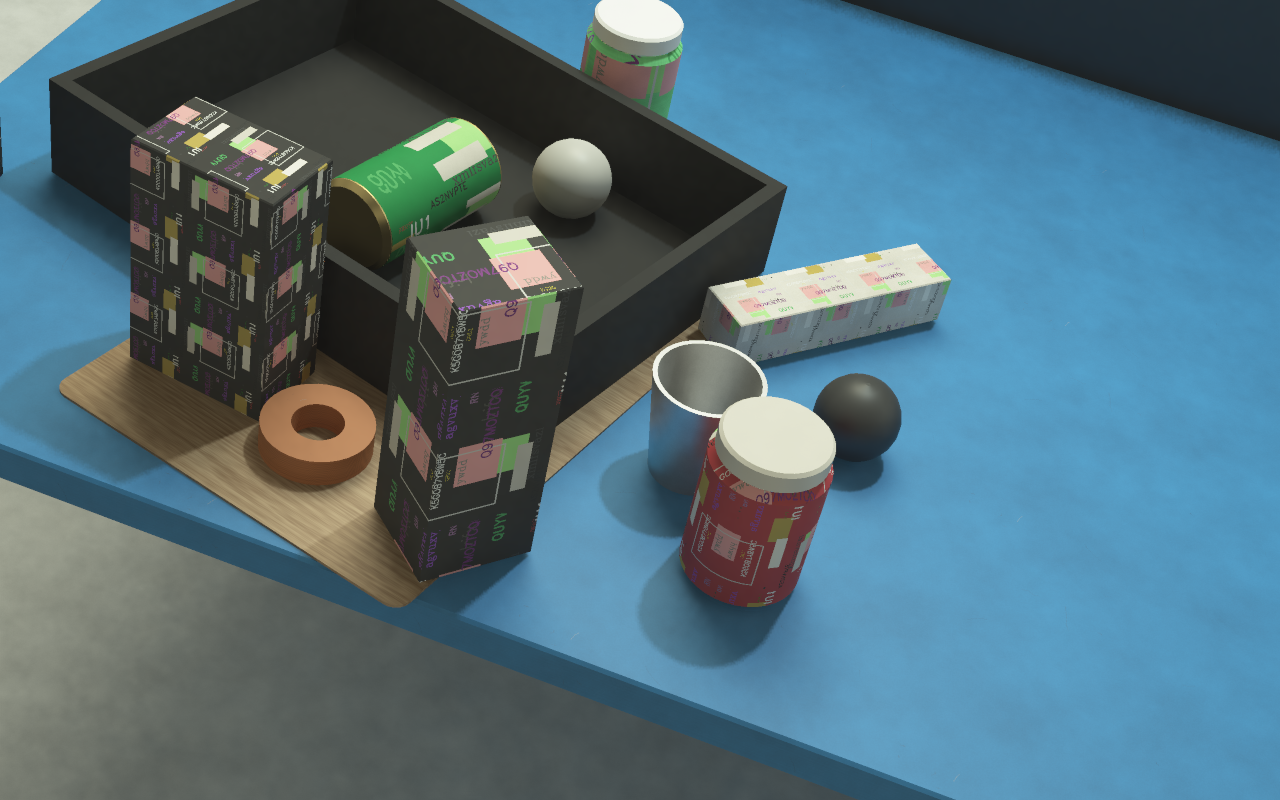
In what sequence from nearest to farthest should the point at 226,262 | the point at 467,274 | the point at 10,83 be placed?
the point at 467,274
the point at 226,262
the point at 10,83

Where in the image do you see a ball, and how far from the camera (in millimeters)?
(571, 178), 1318 millimeters

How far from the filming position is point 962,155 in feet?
5.013

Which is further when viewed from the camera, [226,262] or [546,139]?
[546,139]

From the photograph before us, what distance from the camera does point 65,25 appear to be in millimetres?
2585

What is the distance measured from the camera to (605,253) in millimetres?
1334

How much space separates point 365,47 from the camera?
4.855ft

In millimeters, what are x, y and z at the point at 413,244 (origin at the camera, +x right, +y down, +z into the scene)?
(-117, -80, 979)

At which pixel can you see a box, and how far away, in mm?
[825,303], 1278 mm

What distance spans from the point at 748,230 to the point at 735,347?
8.9 centimetres

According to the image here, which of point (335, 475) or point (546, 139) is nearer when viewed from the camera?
point (335, 475)

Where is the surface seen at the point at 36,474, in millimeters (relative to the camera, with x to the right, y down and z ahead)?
(-352, 43, 1103)

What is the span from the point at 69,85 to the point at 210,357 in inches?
9.57

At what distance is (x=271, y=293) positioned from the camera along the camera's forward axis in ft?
3.567

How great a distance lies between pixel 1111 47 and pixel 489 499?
0.842 metres

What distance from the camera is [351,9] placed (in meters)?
1.464

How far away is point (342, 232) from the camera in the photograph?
125.7cm

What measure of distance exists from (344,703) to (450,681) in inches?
4.21

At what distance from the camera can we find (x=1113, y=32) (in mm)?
1627
